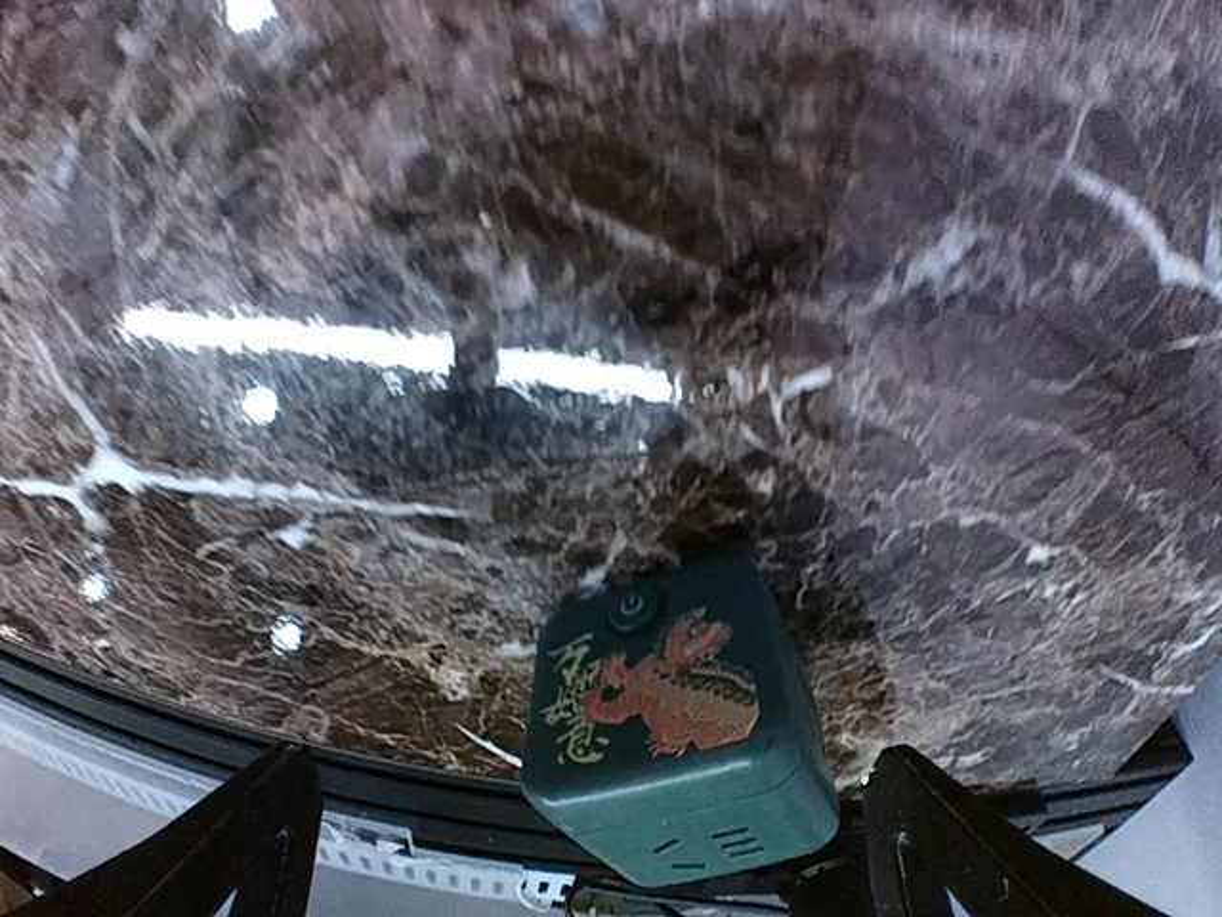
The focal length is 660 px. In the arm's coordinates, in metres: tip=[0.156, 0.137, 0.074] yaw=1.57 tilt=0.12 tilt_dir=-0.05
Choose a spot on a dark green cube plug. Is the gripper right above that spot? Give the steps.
Dark green cube plug: pixel (682, 719)
Where the gripper would land: (596, 528)
Gap right in the image ≈ 0.016 m
Gap up in the image ≈ -0.009 m
Image right, in the arm's axes = (cos(yaw), sin(yaw)) = (cos(1.57), sin(1.57)) = (0.001, 1.000)
Image up, in the arm's axes = (-sin(yaw), cos(yaw)) = (-1.000, 0.001)
Move = gap right · image right + gap up · image up = 0.016 · (0.001, 1.000) + (-0.009) · (-1.000, 0.001) = (0.009, 0.016) m
Goal = tip + move = (0.156, 0.137) + (0.009, 0.016) = (0.165, 0.153) m
Length of the move = √(0.009² + 0.016²) = 0.018 m
Lined up (within 0.02 m)? 0.018 < 0.02, so yes
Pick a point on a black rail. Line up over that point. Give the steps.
Black rail: pixel (382, 795)
Where the gripper would land: (596, 528)
Gap right in the image ≈ -0.086 m
Gap up in the image ≈ -0.139 m
Image right, in the arm's axes = (cos(yaw), sin(yaw)) = (cos(1.57), sin(1.57)) = (0.001, 1.000)
Image up, in the arm's axes = (-sin(yaw), cos(yaw)) = (-1.000, 0.001)
Move = gap right · image right + gap up · image up = -0.086 · (0.001, 1.000) + (-0.139) · (-1.000, 0.001) = (0.139, -0.086) m
Goal = tip + move = (0.156, 0.137) + (0.139, -0.086) = (0.295, 0.051) m
Length of the move = √(0.139² + (-0.086)²) = 0.163 m
Lined up to begin with (within 0.02 m)? 0.163 ≥ 0.02, so no
